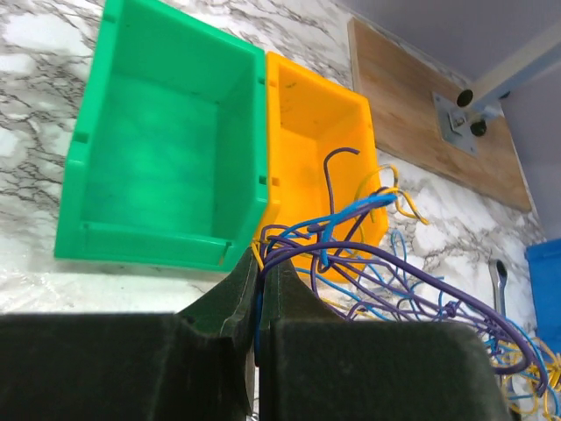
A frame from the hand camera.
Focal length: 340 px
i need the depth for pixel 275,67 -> Pixel 275,67 sits about 11.2in away.
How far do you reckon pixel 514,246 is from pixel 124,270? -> Around 24.3in, point to point.
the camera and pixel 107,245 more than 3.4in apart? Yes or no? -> Yes
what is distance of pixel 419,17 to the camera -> That's 23.2in.
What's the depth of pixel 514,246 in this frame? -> 23.1in from the camera.
